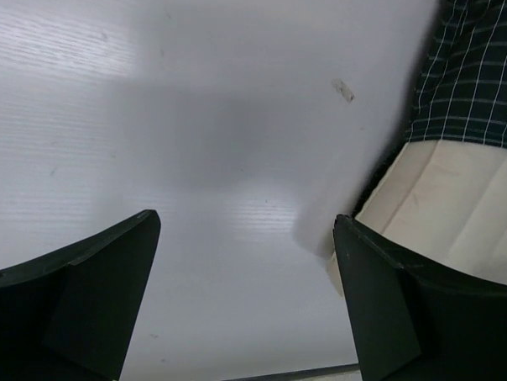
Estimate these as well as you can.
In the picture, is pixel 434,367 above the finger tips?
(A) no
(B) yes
(A) no
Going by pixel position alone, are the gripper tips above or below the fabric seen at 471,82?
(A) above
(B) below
(B) below
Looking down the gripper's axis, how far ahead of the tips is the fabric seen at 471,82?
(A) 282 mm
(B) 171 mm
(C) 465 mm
(B) 171 mm
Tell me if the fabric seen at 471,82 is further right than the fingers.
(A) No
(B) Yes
(B) Yes
